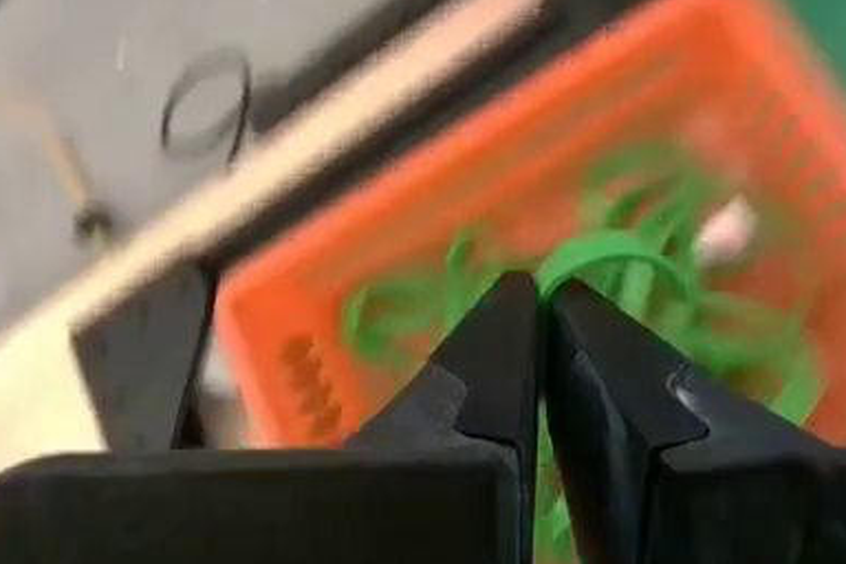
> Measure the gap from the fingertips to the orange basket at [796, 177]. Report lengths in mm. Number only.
96
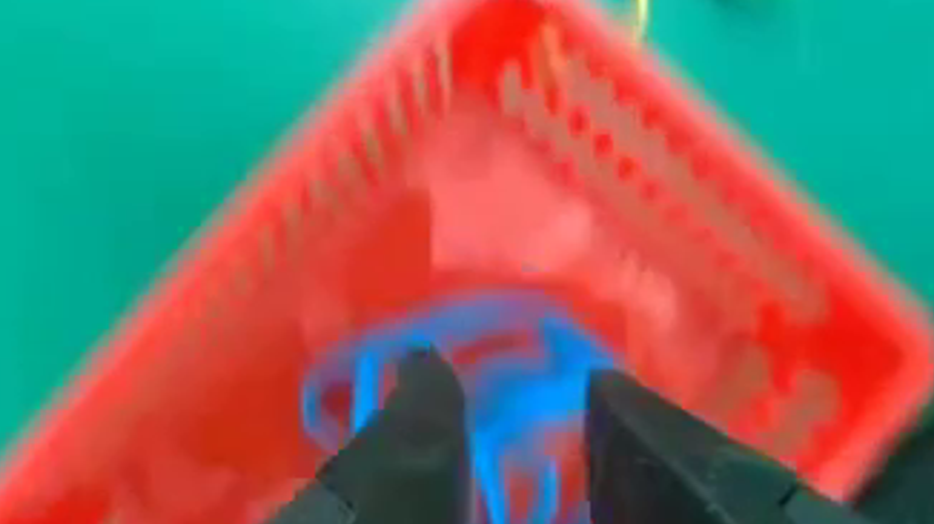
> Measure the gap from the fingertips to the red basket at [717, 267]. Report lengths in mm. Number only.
108
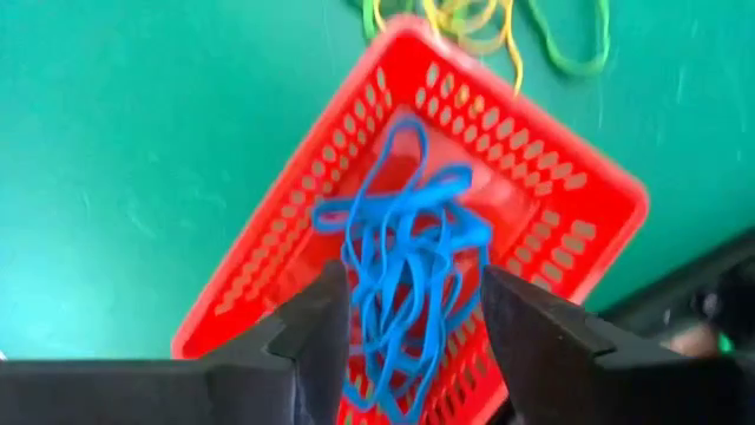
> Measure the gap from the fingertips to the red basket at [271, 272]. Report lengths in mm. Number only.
95
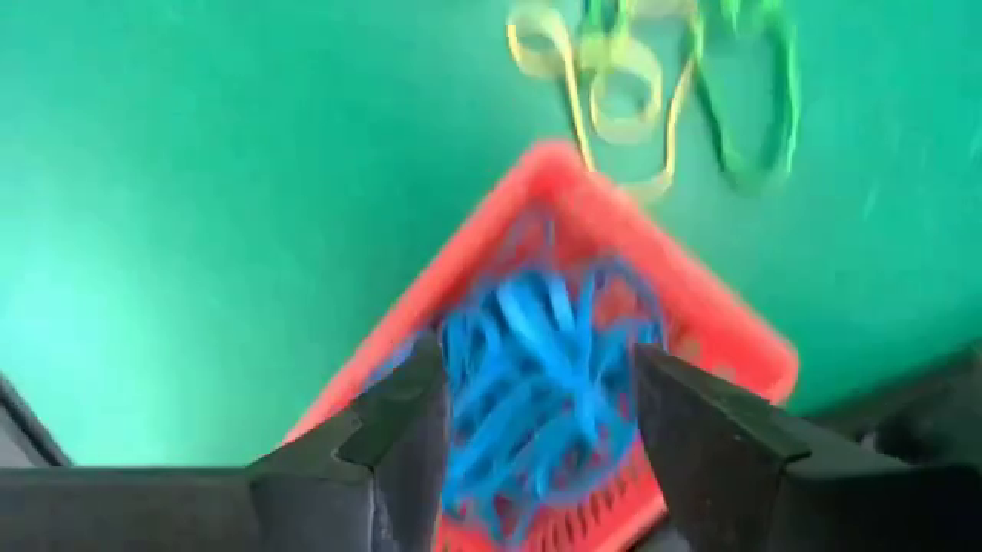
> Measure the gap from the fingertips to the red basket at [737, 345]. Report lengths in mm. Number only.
97
